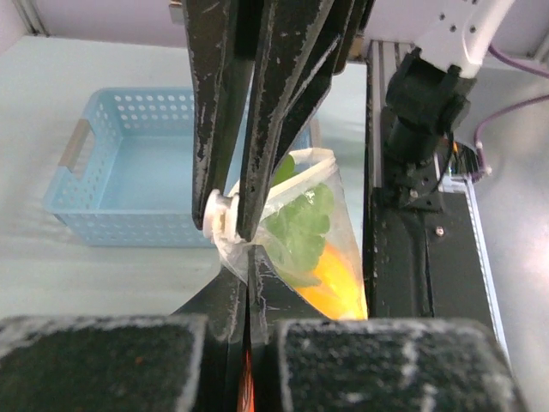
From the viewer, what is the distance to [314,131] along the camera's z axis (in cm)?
44.5

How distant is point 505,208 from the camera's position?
0.48 m

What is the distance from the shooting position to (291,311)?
0.08 m

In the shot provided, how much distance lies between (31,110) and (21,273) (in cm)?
31.9

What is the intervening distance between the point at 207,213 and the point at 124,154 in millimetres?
459

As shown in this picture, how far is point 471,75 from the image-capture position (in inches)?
15.76

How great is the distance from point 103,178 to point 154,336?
1.644 feet

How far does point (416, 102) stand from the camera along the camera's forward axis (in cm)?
42.5

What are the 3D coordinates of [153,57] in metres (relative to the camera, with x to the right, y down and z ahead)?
(-0.230, -0.283, 0.688)

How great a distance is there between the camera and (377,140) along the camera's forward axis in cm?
55.0

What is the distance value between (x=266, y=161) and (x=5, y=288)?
0.43 metres

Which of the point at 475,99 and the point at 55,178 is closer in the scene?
the point at 55,178

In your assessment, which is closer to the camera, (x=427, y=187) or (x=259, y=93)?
(x=259, y=93)

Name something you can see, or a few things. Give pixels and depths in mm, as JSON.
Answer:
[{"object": "white slider", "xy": [219, 216], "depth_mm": 116}]

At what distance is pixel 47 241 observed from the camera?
17.17 inches

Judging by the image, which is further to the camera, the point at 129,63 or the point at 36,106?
the point at 129,63

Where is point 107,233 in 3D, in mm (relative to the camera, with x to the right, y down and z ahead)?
(-187, 30, 402)

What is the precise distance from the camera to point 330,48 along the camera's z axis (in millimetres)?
131
